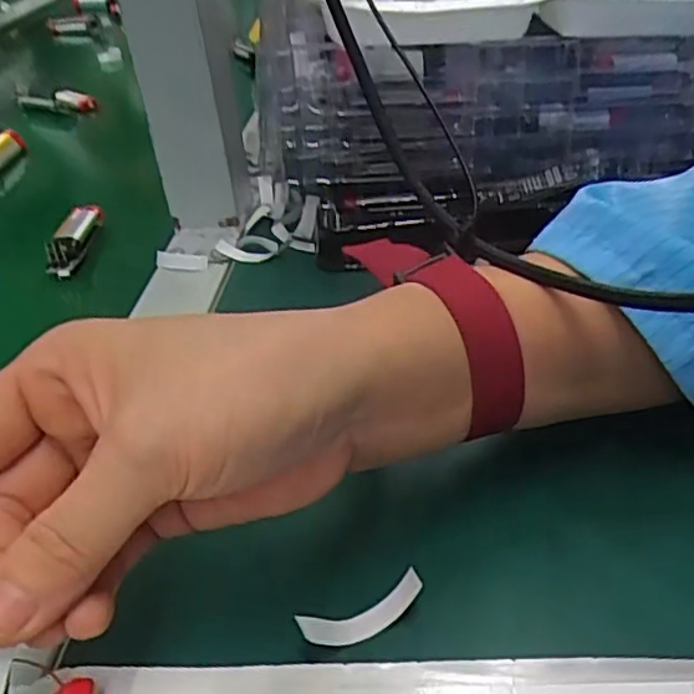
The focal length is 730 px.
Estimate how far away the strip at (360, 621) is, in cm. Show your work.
Edges: (303, 636), (423, 585)
Actual size ≈ 3.9 cm
Size in the image = √((423 − 303)² + (636 − 585)²) = 130 px
Distance = focal length × actual size ÷ size in the image = 730 × 3.9 ÷ 130 = 21.9 cm
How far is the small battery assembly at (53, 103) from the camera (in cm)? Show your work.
Edges: (16, 100), (96, 100)
Actual size ≈ 7.4 cm
Size in the image = 96 − 16 = 80 px
Distance = focal length × actual size ÷ size in the image = 730 × 7.4 ÷ 80 = 67.5 cm
